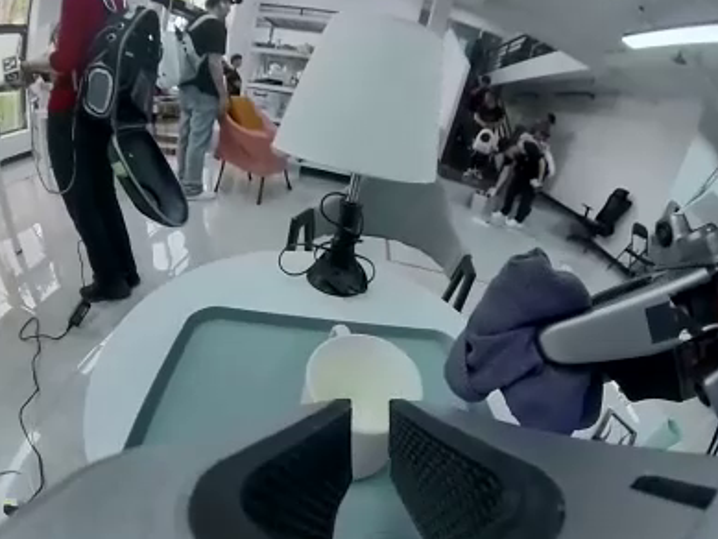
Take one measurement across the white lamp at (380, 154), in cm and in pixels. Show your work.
True size: about 17.6 cm
Edge pixels: (279, 151), (436, 157)
Size in pixels = sqrt((436 - 279)^2 + (157 - 151)^2) = 157 px
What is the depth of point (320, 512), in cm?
7.8
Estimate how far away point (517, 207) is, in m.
3.770
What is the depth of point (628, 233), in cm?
333.3
